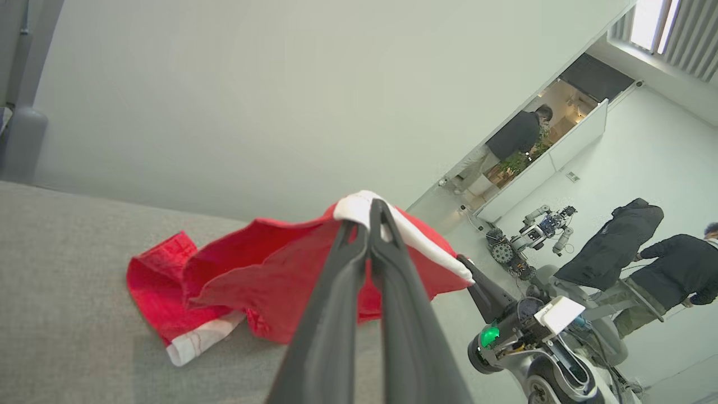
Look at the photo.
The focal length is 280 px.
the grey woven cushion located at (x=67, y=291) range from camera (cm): 18.3
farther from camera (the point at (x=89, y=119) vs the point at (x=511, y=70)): point at (x=511, y=70)
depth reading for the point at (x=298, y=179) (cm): 65.6
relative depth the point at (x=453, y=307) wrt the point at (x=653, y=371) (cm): -156.2
